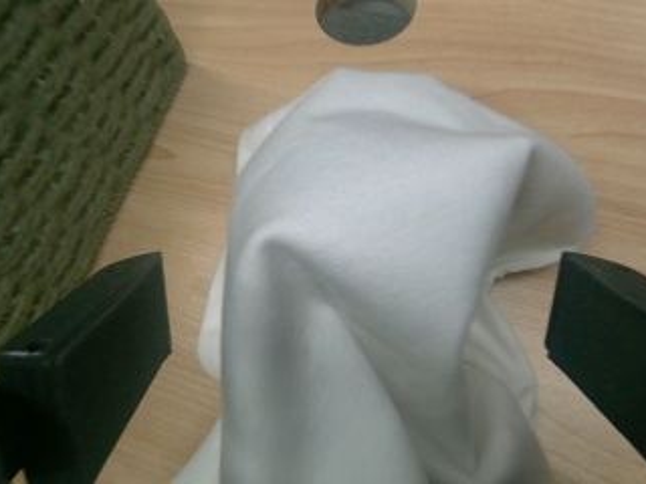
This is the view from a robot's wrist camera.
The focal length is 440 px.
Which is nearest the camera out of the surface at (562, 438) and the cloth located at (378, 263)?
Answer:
The cloth located at (378, 263).
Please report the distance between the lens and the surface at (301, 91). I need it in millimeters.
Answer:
Approx. 207mm.
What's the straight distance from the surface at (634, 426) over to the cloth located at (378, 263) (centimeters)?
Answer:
Approx. 5.2cm.
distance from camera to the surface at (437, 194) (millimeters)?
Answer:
Approx. 94mm.
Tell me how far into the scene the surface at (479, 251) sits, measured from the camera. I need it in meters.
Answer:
Approx. 0.094m.
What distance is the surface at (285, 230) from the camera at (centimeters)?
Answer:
Approx. 8.7cm.
